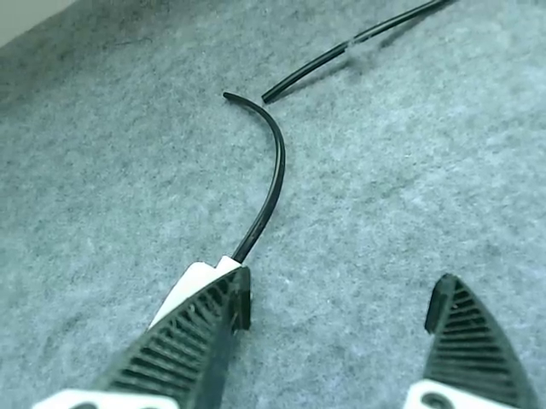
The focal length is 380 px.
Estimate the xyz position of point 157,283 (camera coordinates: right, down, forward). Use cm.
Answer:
(-6.2, 3.8, 18.9)

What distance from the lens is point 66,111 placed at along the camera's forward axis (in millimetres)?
277

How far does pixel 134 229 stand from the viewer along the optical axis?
208 millimetres

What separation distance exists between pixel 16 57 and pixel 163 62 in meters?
0.167

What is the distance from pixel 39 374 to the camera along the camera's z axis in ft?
0.616

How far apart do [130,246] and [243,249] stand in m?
0.070

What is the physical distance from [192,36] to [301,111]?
11.5cm

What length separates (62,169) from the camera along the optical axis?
251 millimetres

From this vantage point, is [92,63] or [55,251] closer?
[55,251]

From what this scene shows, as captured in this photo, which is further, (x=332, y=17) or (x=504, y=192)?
(x=332, y=17)

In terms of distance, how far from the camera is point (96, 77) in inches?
11.10

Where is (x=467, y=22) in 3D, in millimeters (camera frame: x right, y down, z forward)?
(94, -93, 196)

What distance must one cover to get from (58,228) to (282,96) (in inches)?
6.01

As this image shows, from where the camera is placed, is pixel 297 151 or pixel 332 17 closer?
pixel 297 151

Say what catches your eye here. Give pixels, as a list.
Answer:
- white outlet socket [191,285]
- black cord [277,183]

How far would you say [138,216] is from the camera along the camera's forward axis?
0.211m

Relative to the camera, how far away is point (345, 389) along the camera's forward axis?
14.2 cm

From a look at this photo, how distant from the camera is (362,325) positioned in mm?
149
